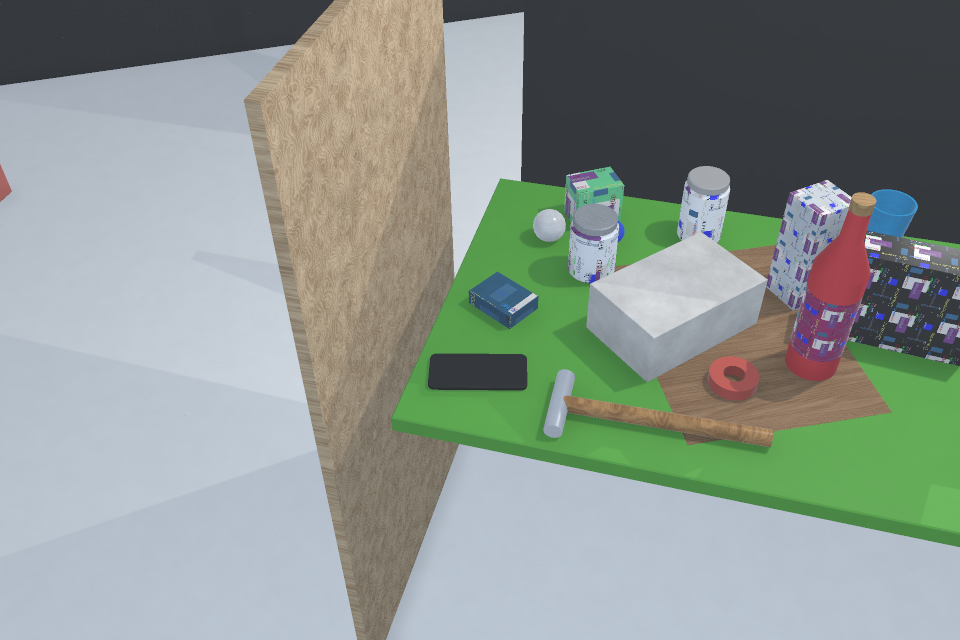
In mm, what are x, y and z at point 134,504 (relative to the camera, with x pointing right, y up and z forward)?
(-830, -443, 2217)

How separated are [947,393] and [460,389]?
0.711 metres

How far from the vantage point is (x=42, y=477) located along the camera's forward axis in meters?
2.280

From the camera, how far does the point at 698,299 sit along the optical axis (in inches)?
53.80

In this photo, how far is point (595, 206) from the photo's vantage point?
4.932ft

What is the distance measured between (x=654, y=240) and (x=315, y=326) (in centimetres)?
65.6

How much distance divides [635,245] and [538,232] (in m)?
0.172

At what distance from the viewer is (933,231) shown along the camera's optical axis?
6.059 feet

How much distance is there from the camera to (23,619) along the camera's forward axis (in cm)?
199.8

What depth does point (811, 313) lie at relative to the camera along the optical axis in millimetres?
1299

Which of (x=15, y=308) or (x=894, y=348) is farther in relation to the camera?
(x=15, y=308)

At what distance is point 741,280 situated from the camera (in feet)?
4.583

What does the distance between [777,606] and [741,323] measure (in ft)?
2.844

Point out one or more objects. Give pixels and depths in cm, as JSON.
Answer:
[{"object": "box", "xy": [674, 305], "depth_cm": 135.8}, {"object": "jar", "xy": [593, 242], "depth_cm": 147.2}]

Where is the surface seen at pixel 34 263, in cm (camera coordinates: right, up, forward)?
(-140.0, 17.8, 289.9)

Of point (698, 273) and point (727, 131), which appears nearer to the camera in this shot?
point (698, 273)

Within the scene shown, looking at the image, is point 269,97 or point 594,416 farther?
point 594,416

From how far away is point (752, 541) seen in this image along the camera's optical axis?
2.116 m
